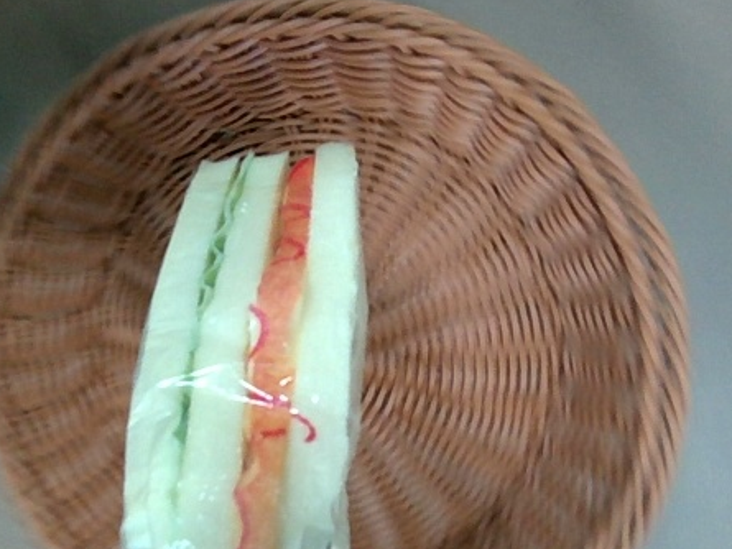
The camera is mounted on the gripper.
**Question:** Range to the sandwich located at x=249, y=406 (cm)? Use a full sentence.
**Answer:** The depth of the sandwich located at x=249, y=406 is 13.2 cm.

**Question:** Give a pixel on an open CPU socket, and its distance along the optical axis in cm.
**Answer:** I can't answer that: there isn't an open CPU socket in the photo.

